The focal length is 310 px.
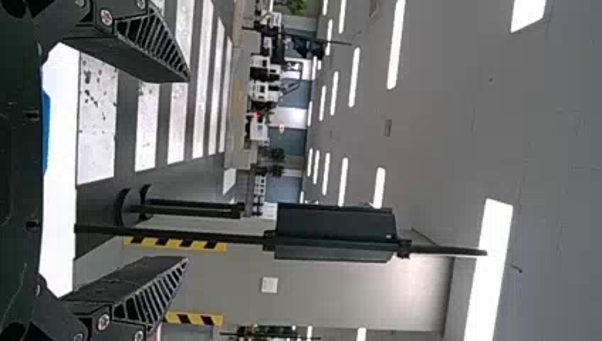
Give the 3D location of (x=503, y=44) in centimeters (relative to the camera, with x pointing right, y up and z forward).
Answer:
(143.9, 88.7, 217.4)

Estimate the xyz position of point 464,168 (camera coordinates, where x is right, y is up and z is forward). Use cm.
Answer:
(132.9, 0.4, 249.0)

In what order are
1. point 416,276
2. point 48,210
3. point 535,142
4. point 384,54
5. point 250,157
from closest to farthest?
point 48,210 → point 535,142 → point 416,276 → point 384,54 → point 250,157

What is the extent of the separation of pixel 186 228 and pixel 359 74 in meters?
4.665

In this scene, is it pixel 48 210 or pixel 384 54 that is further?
pixel 384 54

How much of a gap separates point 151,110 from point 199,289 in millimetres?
1542

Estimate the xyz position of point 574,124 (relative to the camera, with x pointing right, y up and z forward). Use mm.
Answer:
(1430, 234, 1597)

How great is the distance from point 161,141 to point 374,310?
2412 millimetres

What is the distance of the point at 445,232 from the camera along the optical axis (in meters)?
2.698

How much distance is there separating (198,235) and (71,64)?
1.215m

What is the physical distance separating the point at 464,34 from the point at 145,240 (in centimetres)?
312.4

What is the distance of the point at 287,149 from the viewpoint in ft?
37.294

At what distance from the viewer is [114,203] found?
6.999ft

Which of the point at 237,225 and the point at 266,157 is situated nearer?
the point at 237,225

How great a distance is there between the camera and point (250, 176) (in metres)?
9.969

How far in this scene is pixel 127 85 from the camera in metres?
2.173

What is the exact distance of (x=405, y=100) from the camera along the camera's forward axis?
3.765m

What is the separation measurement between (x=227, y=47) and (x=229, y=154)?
2088 millimetres

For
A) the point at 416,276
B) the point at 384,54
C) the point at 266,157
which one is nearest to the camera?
the point at 416,276

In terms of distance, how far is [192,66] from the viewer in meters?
3.662

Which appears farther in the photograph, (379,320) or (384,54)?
(384,54)

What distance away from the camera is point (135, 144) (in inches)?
93.40

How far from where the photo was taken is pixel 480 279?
2.184 meters
